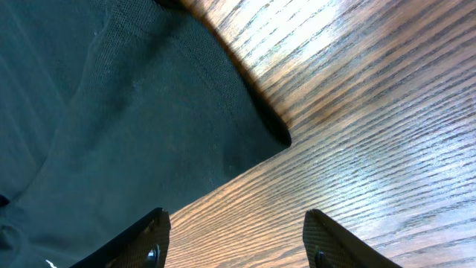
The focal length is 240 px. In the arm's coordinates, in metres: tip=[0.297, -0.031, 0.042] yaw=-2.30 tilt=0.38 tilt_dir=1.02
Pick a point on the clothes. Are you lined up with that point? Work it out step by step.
Clothes: at (111, 112)
Going straight down, the gripper lands at: (268, 155)
Error right in the image ≈ -0.106 m
Error up in the image ≈ 0.012 m
Image right, in the arm's axes = (cos(yaw), sin(yaw)) = (cos(-2.30), sin(-2.30)) = (-0.666, -0.746)
Image up, in the arm's axes = (-sin(yaw), cos(yaw)) = (0.746, -0.666)
Move = error right × image right + error up × image up = -0.106 × (-0.666, -0.746) + 0.012 × (0.746, -0.666) = (0.080, 0.071) m
Target = tip + move = (0.297, -0.031) + (0.080, 0.071) = (0.377, 0.040) m
Length of the move = √(0.080² + 0.071²) = 0.107 m
Lined up (within 0.02 m)? 0.107 ≥ 0.02, so no
